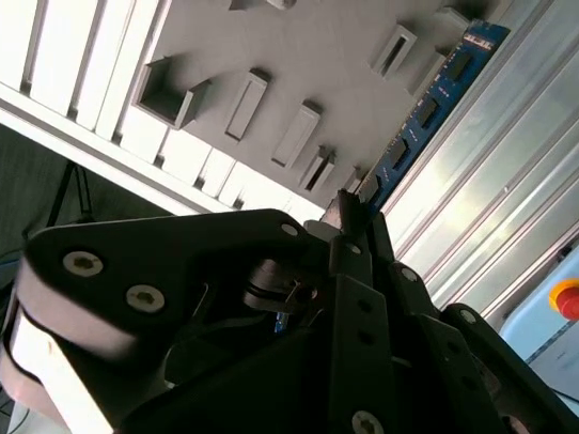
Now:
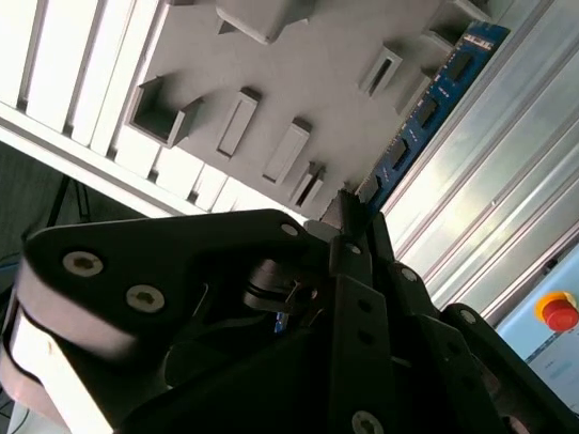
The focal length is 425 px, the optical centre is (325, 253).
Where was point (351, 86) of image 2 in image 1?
[364, 66]
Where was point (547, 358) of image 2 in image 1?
[559, 349]
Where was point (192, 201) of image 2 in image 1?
[199, 187]
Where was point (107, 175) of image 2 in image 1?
[112, 160]
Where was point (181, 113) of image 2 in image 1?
[189, 94]
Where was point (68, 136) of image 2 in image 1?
[73, 120]
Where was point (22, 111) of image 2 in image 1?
[26, 94]
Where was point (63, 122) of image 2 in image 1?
[68, 105]
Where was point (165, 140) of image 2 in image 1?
[172, 121]
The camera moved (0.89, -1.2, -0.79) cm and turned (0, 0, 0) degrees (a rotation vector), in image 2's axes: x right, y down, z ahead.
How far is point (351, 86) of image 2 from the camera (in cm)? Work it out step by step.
In image 1: (364, 66)
Lens distortion: small
Corrected for the turn = (364, 66) rotated by (0, 0, 0) degrees = (364, 66)
Shift in y = 66 - 86 = -20 px
Pixels from centre = 66 - 253 = -187 px
Depth = (focal length × move down - pixels from centre × move ahead) / shift = (425 × (-1.2) - (-187) × (-0.79)) / (-20) = (-510 - 147.73) / (-20) = -657.73 / (-20) = 32.9 cm
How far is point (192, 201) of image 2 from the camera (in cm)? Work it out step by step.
In image 1: (199, 187)
Lens distortion: small
Corrected for the turn = (199, 187) rotated by (0, 0, 0) degrees = (199, 187)
Shift in y = 187 - 201 = -14 px
Pixels from centre = 187 - 253 = -66 px
Depth = (focal length × move down - pixels from centre × move ahead) / shift = (425 × (-1.2) - (-66) × (-0.79)) / (-14) = (-510 - 52.14) / (-14) = -562.14 / (-14) = 40.2 cm
